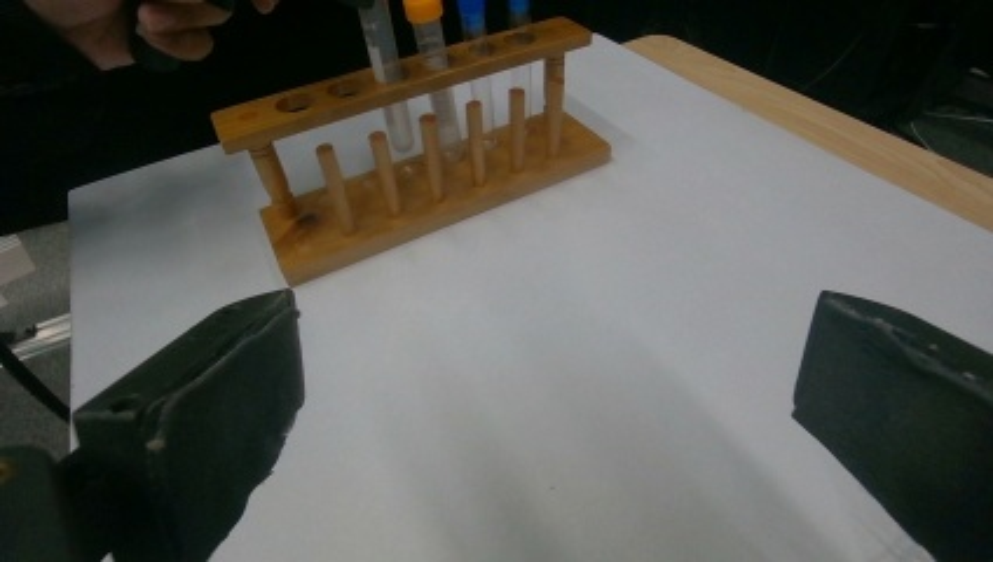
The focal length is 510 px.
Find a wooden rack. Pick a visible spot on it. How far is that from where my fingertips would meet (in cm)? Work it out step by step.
Where the fingertips would meet: pixel (535, 310), depth ~ 11.2 cm
Wooden rack: pixel (333, 225), depth ~ 32.1 cm
Forward = object depth - fingertip depth = 32.1 - 11.2 = 20.9 cm
Right of the fingertips ~ -11.1 cm
Down from the fingertips ~ -4.1 cm
Straight-line distance = sqrt(forward**2 + right**2 + down**2) = sqrt(20.9**2 + (-11.1)**2 + (-4.1)**2) = 24.0 cm
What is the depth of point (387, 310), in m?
0.290
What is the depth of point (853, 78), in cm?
128.4
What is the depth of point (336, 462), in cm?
22.9
